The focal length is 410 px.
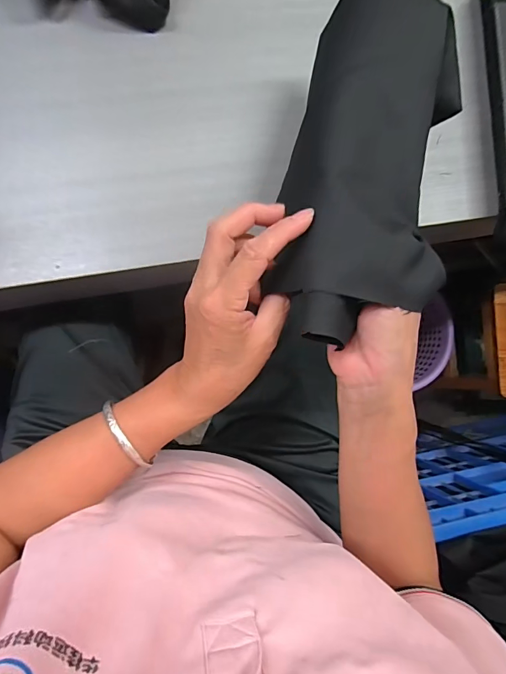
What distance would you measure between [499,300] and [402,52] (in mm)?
655

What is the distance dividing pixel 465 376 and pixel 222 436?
923 mm

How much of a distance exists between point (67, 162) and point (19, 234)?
0.283 feet

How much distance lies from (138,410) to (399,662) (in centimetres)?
21.7

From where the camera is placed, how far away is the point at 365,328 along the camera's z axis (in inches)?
11.83

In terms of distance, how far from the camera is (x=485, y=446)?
2.977 ft

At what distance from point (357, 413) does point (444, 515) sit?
0.467 meters

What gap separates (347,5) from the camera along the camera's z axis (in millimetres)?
348

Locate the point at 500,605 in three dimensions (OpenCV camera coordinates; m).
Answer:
(0.344, 0.374, 0.591)

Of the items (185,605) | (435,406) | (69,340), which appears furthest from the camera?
(435,406)

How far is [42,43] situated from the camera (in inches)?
15.89

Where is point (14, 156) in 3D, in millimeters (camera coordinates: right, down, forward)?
(-233, -176, 396)

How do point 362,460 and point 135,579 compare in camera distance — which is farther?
point 362,460

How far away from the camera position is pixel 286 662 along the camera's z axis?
20.2cm

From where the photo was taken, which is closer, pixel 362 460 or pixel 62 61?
pixel 362 460

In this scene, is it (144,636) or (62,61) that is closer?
(144,636)

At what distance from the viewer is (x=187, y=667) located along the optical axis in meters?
0.194

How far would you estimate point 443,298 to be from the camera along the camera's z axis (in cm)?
95.3

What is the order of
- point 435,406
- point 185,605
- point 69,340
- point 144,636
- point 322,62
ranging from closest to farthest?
point 144,636
point 185,605
point 322,62
point 69,340
point 435,406

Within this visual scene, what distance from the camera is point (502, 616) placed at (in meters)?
0.588

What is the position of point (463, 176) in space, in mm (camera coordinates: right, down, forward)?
(240, -184, 483)

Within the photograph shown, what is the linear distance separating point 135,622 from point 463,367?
1201 millimetres

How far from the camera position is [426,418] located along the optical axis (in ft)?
4.287
